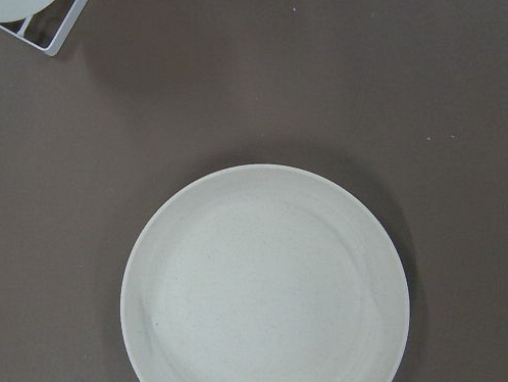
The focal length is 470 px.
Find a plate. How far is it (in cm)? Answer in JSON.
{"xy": [265, 299], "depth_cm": 35.5}
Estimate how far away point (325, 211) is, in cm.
35.1
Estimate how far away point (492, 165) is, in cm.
35.9
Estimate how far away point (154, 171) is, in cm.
36.6
